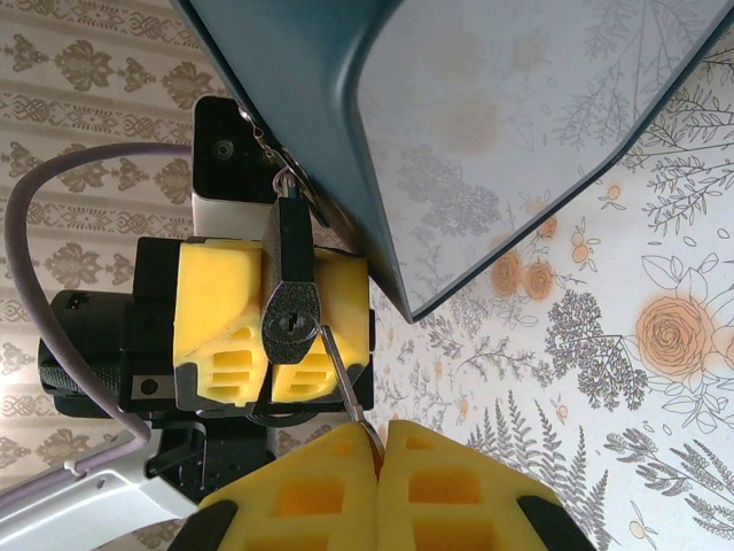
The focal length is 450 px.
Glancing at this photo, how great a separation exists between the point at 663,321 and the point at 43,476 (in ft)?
1.271

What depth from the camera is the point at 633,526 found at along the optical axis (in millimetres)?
234

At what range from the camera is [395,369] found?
56.6 centimetres

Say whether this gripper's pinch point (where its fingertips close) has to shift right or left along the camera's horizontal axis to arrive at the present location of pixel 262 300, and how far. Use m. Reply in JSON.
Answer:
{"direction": "left", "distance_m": 0.028}

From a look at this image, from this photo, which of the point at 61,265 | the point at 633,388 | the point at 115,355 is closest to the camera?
the point at 115,355

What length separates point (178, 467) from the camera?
26.4 centimetres

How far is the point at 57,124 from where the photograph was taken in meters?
0.621

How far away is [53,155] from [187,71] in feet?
0.733

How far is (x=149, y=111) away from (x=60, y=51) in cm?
13.1

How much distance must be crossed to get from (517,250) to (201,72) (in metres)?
0.565

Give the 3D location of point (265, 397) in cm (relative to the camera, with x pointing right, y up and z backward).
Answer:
(-3.6, -4.2, -15.5)

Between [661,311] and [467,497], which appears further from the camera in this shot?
[661,311]

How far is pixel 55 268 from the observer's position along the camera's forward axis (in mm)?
642

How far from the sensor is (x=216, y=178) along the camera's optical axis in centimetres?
18.3

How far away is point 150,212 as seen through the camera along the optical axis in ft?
2.200

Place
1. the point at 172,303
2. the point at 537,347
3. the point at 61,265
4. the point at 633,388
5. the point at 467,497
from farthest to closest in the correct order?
1. the point at 61,265
2. the point at 537,347
3. the point at 633,388
4. the point at 172,303
5. the point at 467,497

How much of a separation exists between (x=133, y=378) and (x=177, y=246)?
5.3 cm

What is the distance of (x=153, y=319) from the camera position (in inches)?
6.70

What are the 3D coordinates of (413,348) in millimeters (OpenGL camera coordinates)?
(50, -84, -517)

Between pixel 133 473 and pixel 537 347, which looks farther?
pixel 537 347

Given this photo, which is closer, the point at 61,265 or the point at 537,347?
the point at 537,347

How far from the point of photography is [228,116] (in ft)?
0.586

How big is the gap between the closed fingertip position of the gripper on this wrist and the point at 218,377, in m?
0.060

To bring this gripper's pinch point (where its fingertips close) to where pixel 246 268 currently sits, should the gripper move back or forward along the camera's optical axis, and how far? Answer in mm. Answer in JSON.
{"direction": "forward", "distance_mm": 17}

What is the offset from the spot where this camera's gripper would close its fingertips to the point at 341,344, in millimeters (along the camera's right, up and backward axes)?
(-9, 16, -30)

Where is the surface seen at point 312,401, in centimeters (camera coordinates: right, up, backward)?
(-2.0, -4.4, -15.8)

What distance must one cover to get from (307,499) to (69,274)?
71.9cm
